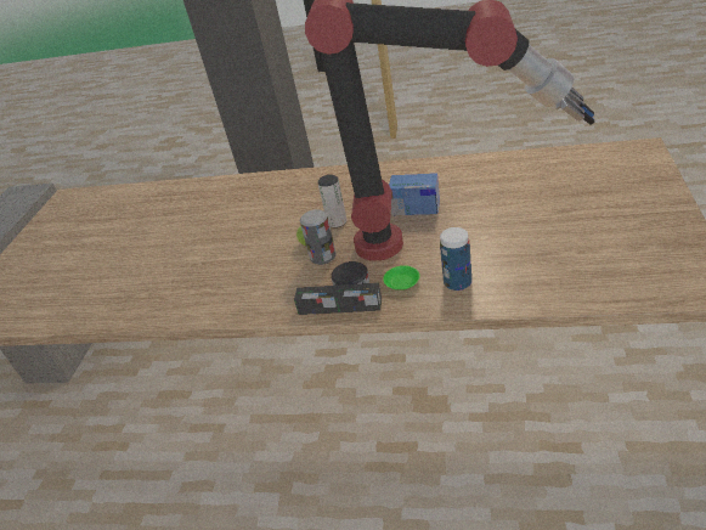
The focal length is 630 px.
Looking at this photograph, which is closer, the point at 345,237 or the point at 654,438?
the point at 345,237

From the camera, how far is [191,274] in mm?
1576

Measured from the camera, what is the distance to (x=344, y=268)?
1.435 meters

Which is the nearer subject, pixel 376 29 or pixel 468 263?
pixel 376 29

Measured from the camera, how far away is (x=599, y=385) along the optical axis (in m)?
2.075

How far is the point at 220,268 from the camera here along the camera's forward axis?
157.6cm

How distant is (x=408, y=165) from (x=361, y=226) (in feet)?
1.470

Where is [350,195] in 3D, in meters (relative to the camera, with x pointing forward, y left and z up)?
(1.744, 0.007, 0.195)

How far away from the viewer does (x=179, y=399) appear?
2.347 meters

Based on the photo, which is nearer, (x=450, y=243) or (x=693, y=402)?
(x=450, y=243)

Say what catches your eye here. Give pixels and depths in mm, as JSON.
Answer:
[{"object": "box", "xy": [338, 298], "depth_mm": 1343}, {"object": "bowl", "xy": [401, 277], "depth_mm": 1422}, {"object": "can", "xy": [350, 274], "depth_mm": 1414}]

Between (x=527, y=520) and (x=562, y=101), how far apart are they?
117.6cm

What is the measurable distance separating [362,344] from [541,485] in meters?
0.846

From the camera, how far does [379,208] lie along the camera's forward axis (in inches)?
55.31

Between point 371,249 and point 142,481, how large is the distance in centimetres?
122.4

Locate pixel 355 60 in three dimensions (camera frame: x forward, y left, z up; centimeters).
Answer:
(123.4, -0.5, 40.3)

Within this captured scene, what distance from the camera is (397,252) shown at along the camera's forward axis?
1.495 meters

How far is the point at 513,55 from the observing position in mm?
1150
